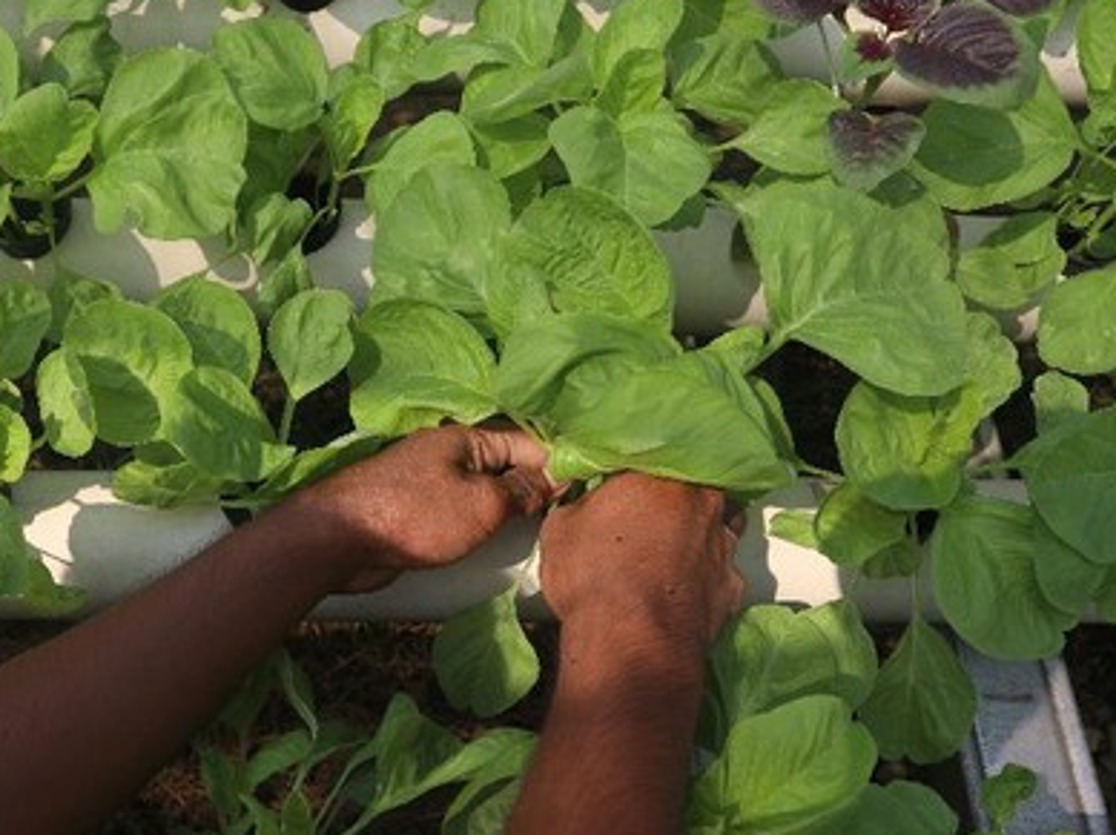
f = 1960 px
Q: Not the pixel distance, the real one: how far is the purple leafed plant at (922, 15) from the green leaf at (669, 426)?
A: 24.4 centimeters
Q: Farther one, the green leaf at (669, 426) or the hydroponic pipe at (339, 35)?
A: the hydroponic pipe
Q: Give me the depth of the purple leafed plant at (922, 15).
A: 88.7 centimeters
